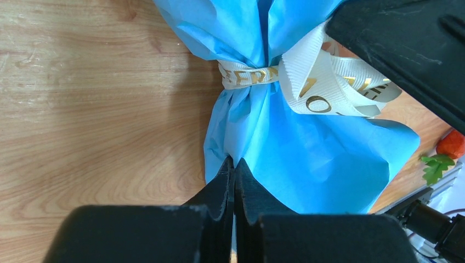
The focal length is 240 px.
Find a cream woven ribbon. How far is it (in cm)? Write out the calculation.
Location: (332, 84)
Opposite edges: (308, 113), (312, 30)
Size in the image = √((312 - 308)² + (113 - 30)²) = 83 px
True size ≈ 3.7 cm
Depth = focal length × true size / size in the image = 240 × 3.7 / 83 = 10.7 cm
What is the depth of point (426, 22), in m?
0.08
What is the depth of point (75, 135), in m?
0.12
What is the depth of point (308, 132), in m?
0.15
